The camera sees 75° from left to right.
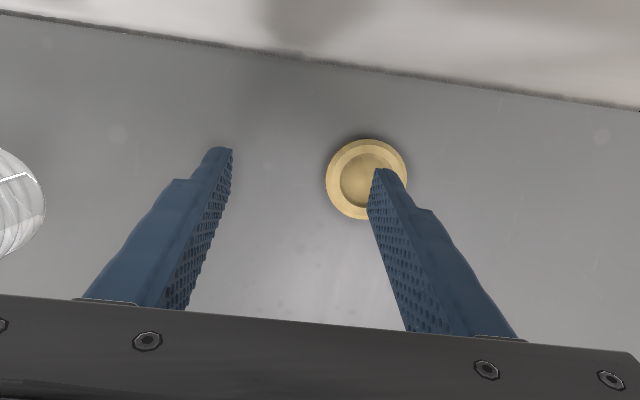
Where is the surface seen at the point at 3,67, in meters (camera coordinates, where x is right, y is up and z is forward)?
(-0.164, 0.069, 0.218)

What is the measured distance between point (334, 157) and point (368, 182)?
25 mm

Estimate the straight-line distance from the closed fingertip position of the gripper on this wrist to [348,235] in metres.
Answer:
0.059

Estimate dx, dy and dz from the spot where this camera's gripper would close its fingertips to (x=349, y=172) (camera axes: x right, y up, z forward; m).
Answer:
(0.026, 0.006, 0.029)

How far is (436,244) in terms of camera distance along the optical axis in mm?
139

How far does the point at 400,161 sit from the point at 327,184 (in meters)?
0.043

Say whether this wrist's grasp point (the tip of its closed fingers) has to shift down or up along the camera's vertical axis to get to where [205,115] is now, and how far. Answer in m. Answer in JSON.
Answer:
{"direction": "up", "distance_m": 0.037}

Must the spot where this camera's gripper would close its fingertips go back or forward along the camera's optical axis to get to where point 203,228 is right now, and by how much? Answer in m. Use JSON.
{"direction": "back", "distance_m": 0.067}

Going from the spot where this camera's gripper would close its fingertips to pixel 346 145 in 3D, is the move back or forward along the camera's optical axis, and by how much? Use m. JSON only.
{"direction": "forward", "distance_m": 0.024}

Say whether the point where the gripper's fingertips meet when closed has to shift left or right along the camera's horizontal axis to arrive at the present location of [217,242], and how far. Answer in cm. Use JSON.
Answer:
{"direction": "left", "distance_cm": 5.2}

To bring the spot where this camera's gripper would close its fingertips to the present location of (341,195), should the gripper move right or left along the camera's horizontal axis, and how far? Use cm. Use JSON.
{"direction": "right", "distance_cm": 2.1}

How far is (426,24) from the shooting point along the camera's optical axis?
10.9 centimetres

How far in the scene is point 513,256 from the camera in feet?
0.859

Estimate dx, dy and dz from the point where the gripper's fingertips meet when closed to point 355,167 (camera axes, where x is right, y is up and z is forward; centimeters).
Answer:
(2.9, 0.9, 2.9)

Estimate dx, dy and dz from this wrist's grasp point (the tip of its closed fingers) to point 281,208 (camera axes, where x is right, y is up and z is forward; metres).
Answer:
(-0.014, -0.015, 0.037)

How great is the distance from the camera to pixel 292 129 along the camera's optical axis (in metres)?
0.235

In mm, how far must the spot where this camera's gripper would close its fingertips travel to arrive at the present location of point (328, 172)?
30

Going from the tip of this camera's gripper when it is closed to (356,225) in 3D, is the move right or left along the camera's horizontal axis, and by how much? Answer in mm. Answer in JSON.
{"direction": "right", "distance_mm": 31}

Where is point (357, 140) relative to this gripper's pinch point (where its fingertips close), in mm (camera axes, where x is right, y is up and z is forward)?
(30, 23, 24)

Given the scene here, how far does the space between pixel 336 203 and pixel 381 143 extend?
0.137 feet
